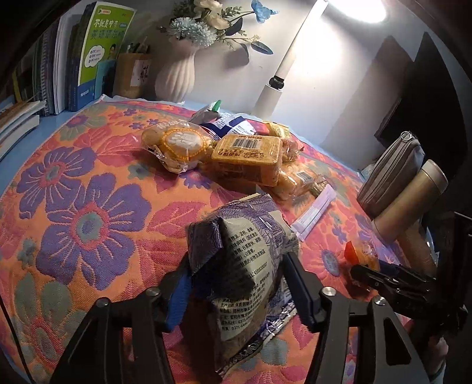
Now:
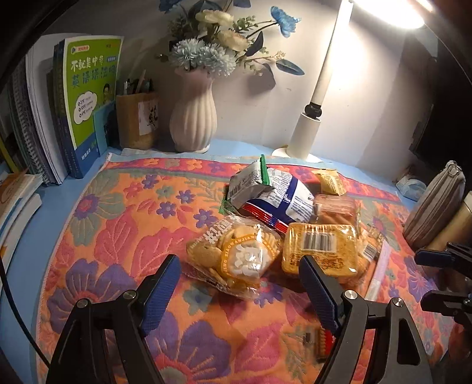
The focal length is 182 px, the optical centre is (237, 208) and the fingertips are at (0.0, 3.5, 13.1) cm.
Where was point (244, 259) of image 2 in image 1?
[179, 137]
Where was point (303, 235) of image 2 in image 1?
[234, 140]
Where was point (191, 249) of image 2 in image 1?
[144, 134]
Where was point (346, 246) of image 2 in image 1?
[269, 147]
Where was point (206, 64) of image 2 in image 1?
[192, 35]
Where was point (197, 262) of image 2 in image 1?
[146, 142]
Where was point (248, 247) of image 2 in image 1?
[186, 133]
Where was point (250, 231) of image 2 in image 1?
[191, 127]
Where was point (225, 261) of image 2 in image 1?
[165, 136]
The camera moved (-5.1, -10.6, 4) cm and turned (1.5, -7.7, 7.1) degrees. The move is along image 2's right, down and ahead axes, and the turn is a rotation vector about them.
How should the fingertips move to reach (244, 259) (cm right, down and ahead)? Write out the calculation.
In image 1: (179, 137)
Lens distortion: too large to triangulate
Depth by eye ≈ 14.5 cm
Right of the camera = (x - centre x) · depth / focal length = (244 - 237) · 14.5 / 182 = 0.6 cm
Down from the camera = (y - centre y) · depth / focal length = (259 - 208) · 14.5 / 182 = 4.1 cm
From the fingertips = (right, down, depth) - fingertips = (0.6, 4.1, 14.5) - (0.0, 3.5, 13.1) = (0.6, 0.6, 1.4) cm
Between the fingers? maybe
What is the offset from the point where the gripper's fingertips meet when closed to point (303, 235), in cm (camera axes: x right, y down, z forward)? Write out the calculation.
In image 1: (234, 140)
Lens distortion: too large to triangulate
Depth by eye ≈ 17.1 cm
Right of the camera ≈ 6.6 cm
Down from the camera ≈ 2.7 cm
From the fingertips = (right, down, depth) - fingertips = (6.6, 2.7, 17.1) - (0.0, 3.5, 13.1) = (6.6, -0.8, 4.0) cm
Between the fingers? no
